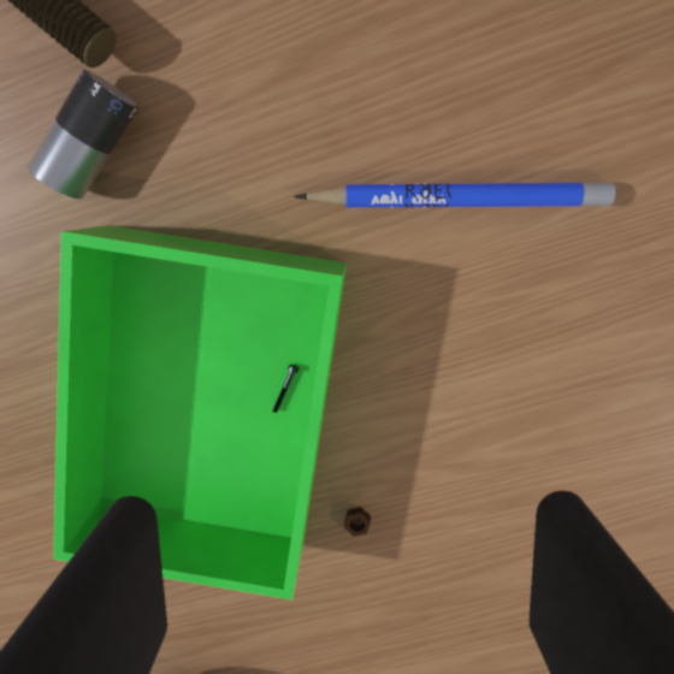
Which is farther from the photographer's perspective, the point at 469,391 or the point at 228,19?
the point at 469,391

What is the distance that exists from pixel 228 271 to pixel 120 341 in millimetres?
68

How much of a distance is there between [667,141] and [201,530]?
0.298 m

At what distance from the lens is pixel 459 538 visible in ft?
1.016

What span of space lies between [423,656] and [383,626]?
0.100ft

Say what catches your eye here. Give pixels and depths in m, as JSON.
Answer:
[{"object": "tray", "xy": [193, 397], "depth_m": 0.295}, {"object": "pen", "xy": [468, 195], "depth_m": 0.254}, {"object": "battery", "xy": [82, 135], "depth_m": 0.244}, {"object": "nut", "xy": [354, 527], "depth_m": 0.308}, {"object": "bolt", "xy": [285, 385], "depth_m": 0.286}]

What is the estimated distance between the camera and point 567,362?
28.2 centimetres

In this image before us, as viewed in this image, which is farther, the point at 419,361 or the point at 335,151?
the point at 419,361

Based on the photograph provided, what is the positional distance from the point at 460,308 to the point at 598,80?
116 millimetres

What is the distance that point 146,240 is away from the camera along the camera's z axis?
0.249m

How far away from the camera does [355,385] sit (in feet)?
0.956

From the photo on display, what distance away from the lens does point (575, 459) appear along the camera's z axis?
29.4 cm

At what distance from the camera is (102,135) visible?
24.7 centimetres

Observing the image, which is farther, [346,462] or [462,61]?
[346,462]

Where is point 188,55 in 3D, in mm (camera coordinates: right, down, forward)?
(-67, -127, 256)

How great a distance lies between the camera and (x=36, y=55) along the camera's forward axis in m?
0.260

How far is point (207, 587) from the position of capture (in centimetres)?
32.8

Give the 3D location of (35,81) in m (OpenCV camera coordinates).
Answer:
(-0.140, -0.118, 0.263)
